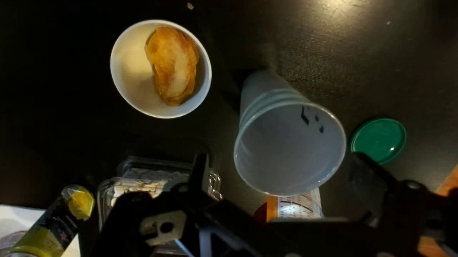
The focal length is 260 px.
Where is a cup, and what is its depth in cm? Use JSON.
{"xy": [290, 147], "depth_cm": 29.6}
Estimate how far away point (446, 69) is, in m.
0.37
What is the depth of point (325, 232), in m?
0.09
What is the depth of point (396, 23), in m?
0.34
